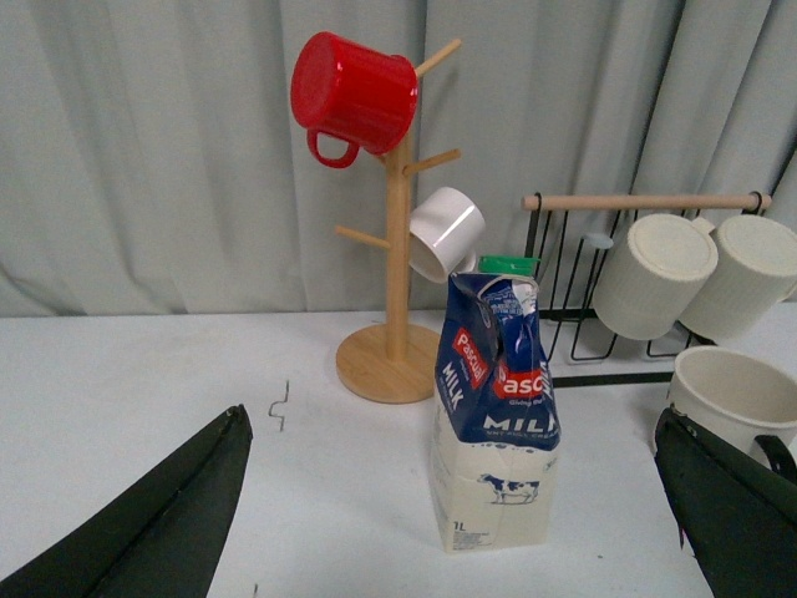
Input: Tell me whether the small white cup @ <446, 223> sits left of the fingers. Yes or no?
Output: no
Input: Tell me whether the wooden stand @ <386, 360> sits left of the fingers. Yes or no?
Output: yes
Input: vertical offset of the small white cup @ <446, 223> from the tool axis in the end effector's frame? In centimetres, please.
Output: 9.3 down
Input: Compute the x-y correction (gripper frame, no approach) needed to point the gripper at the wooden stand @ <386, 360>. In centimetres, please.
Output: 2.0 left / 23.4 down
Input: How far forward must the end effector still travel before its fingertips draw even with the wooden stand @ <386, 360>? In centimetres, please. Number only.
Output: 33.8
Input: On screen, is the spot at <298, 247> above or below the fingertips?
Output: above
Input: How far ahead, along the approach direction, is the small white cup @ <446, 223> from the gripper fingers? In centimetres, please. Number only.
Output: 35.6
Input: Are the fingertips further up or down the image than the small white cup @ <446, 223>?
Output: down
